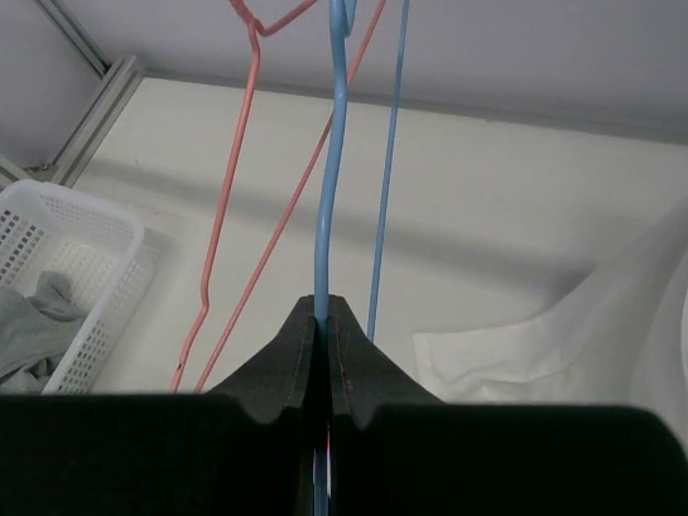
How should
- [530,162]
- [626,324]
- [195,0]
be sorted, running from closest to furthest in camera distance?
[626,324] < [530,162] < [195,0]

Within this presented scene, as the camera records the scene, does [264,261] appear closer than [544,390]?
No

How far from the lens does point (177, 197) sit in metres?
0.745

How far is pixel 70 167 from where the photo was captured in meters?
0.793

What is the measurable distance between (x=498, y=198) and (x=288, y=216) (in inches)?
11.05

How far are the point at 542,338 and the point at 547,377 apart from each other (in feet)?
0.155

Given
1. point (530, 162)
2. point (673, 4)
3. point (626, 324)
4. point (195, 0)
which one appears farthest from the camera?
point (195, 0)

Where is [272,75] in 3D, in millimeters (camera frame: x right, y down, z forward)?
(-120, -304, 808)

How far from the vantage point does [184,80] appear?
0.861 m

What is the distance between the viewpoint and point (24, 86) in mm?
815

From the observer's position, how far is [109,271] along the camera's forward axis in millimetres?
701

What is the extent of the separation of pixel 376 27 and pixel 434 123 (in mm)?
156

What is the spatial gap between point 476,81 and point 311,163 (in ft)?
0.839

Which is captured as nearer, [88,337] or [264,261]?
[88,337]

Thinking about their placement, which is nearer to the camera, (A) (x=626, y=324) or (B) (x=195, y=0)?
(A) (x=626, y=324)

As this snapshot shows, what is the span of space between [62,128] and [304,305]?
3.159 feet

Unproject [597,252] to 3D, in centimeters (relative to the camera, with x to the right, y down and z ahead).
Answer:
(29.7, -0.6, 58.6)

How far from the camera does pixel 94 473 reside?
0.030 metres

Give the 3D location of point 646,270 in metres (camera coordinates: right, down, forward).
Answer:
(0.243, 0.010, 0.402)

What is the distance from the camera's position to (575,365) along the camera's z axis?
50.2 centimetres

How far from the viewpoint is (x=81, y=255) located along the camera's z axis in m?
0.723

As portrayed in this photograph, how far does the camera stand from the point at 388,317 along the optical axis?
599 millimetres

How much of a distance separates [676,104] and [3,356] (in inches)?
33.88
